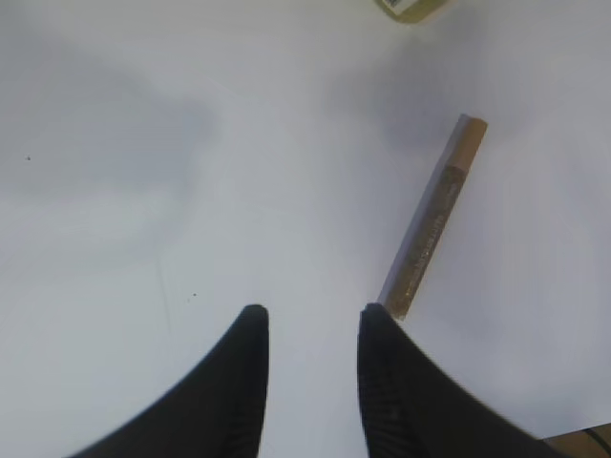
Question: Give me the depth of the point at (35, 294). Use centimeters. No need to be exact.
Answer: 26 cm

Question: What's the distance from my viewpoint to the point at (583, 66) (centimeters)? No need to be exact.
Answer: 30 cm

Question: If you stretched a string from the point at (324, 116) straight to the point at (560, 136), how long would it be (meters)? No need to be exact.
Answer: 0.15 m

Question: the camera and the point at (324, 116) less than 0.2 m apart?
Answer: no

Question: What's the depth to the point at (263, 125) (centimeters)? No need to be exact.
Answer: 27 cm

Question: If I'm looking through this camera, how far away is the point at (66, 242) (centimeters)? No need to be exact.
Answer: 26 cm

